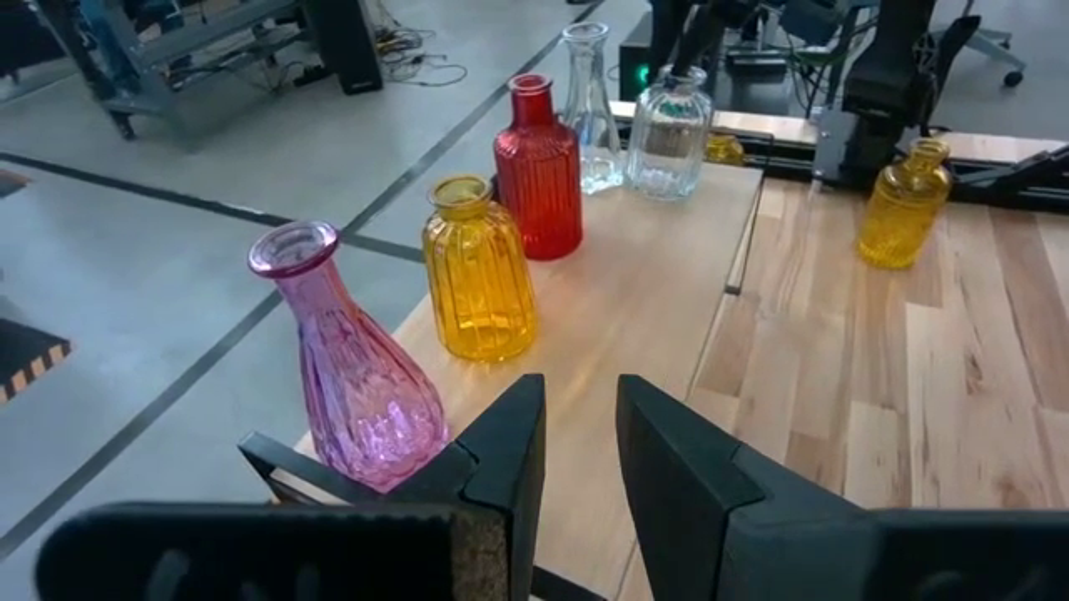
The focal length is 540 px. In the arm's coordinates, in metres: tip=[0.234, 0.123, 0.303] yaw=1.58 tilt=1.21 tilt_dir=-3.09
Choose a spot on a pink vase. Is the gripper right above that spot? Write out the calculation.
Pink vase: pixel (379, 431)
Spot straight below the gripper: below the image
Error right in the image ≈ -0.099 m
Error up in the image ≈ 0.083 m
Image right, in the arm's axes = (cos(yaw), sin(yaw)) = (cos(1.58), sin(1.58)) = (-0.009, 1.000)
Image up, in the arm's axes = (-sin(yaw), cos(yaw)) = (-1.000, -0.009)
Move = error right × image right + error up × image up = -0.099 × (-0.009, 1.000) + 0.083 × (-1.000, -0.009) = (-0.082, -0.100) m
Goal = tip + move = (0.234, 0.123) + (-0.082, -0.100) = (0.152, 0.023) m
Length of the move = √((-0.082)² + (-0.100)²) = 0.129 m
Lined up (within 0.02 m)? 0.129 ≥ 0.02, so no
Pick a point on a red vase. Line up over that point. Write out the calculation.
Red vase: pixel (537, 147)
Spot straight below the gripper: below the image
Error right in the image ≈ -0.020 m
Error up in the image ≈ 0.267 m
Image right, in the arm's axes = (cos(yaw), sin(yaw)) = (cos(1.58), sin(1.58)) = (-0.009, 1.000)
Image up, in the arm's axes = (-sin(yaw), cos(yaw)) = (-1.000, -0.009)
Move = error right × image right + error up × image up = -0.020 × (-0.009, 1.000) + 0.267 × (-1.000, -0.009) = (-0.267, -0.022) m
Goal = tip + move = (0.234, 0.123) + (-0.267, -0.022) = (-0.033, 0.101) m
Length of the move = √((-0.267)² + (-0.022)²) = 0.268 m
Lined up before the move (within 0.02 m)? 0.268 ≥ 0.02, so no
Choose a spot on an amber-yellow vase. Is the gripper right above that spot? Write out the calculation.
Amber-yellow vase: pixel (473, 251)
Spot straight below the gripper: below the image
Error right in the image ≈ -0.055 m
Error up in the image ≈ 0.173 m
Image right, in the arm's axes = (cos(yaw), sin(yaw)) = (cos(1.58), sin(1.58)) = (-0.009, 1.000)
Image up, in the arm's axes = (-sin(yaw), cos(yaw)) = (-1.000, -0.009)
Move = error right × image right + error up × image up = -0.055 × (-0.009, 1.000) + 0.173 × (-1.000, -0.009) = (-0.173, -0.057) m
Goal = tip + move = (0.234, 0.123) + (-0.173, -0.057) = (0.061, 0.066) m
Length of the move = √((-0.173)² + (-0.057)²) = 0.182 m
Lined up (within 0.02 m)? 0.182 ≥ 0.02, so no
